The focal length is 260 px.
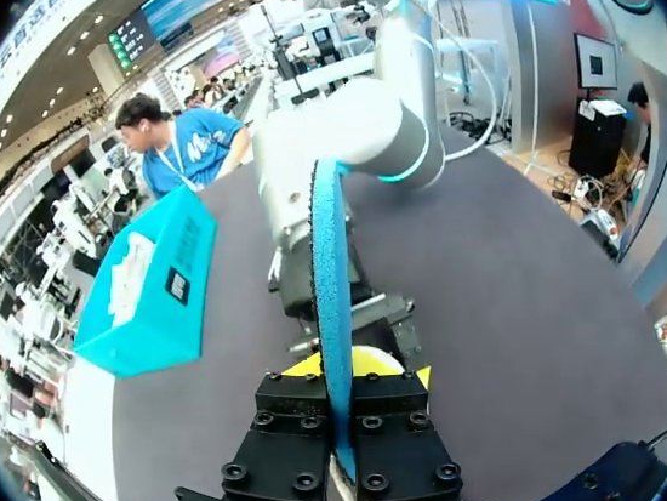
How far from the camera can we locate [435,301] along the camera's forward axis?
0.960 ft

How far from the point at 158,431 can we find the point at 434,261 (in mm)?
529

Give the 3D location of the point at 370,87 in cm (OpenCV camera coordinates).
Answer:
(3.8, -17.2, 23.1)

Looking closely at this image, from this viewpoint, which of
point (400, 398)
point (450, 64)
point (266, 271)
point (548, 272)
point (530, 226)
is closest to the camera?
point (400, 398)

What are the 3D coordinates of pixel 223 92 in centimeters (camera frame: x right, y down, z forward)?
(-217.1, -306.0, 398.8)

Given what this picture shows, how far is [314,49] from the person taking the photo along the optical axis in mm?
2165

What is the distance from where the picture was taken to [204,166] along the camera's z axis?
1.017 m

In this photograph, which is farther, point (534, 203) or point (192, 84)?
point (192, 84)

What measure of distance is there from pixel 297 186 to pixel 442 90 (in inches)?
133.75

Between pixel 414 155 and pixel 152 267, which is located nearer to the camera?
pixel 414 155

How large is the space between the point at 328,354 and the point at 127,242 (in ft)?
2.472

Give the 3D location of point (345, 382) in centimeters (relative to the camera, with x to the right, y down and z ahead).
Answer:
(0.3, 4.3, 7.5)

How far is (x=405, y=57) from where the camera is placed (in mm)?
278

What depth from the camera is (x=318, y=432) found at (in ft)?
0.210

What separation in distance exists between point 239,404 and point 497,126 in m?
2.494

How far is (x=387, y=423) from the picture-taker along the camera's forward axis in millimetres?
67

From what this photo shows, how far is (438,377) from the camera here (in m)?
0.234

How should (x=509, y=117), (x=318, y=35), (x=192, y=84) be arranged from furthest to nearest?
(x=192, y=84) → (x=318, y=35) → (x=509, y=117)

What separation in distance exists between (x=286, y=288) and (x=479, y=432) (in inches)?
9.37

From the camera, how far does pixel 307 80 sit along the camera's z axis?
1.646 m

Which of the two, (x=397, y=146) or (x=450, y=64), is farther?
(x=450, y=64)

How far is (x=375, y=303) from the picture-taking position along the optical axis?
228mm

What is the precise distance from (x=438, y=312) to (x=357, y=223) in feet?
0.676
